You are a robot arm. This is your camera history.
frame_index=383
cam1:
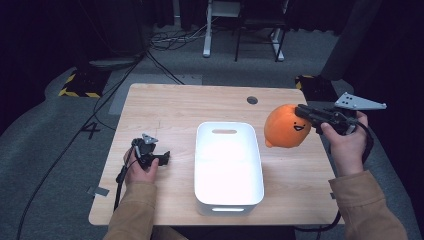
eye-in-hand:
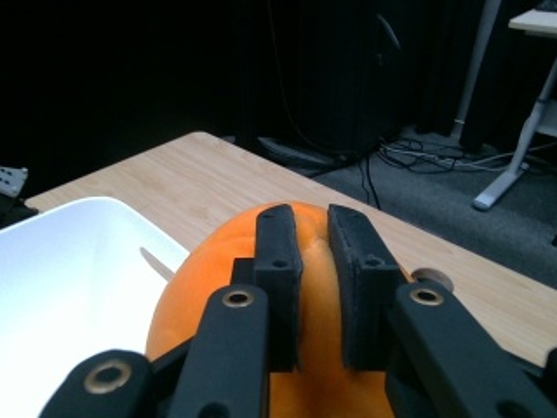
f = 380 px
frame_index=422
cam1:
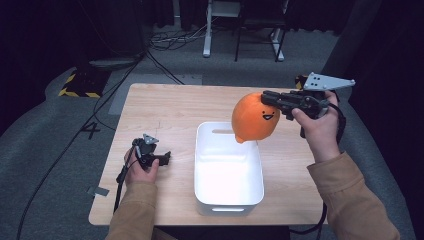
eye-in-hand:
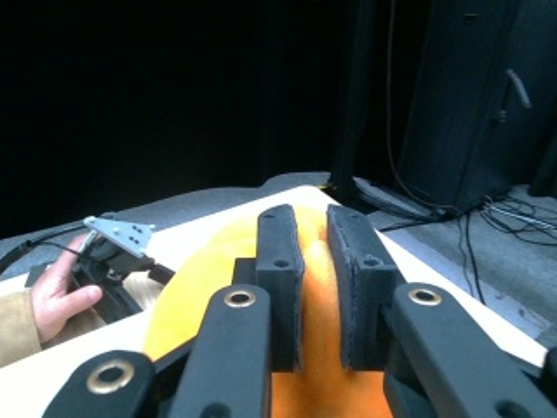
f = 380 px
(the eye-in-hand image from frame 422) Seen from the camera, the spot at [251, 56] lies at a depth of 4.7 ft.
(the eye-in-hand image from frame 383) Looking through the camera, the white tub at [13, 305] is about 1.0 ft away.
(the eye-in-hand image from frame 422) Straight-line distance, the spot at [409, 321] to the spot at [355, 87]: 5.3 ft.
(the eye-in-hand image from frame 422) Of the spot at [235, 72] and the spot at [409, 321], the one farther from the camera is the spot at [235, 72].
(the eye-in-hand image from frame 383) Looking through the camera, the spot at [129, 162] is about 2.3 ft away.
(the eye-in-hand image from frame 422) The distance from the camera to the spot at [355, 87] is 5.1 ft.
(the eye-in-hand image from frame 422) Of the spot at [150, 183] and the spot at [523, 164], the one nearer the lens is the spot at [150, 183].
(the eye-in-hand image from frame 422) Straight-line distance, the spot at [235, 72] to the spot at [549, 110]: 4.8 ft.
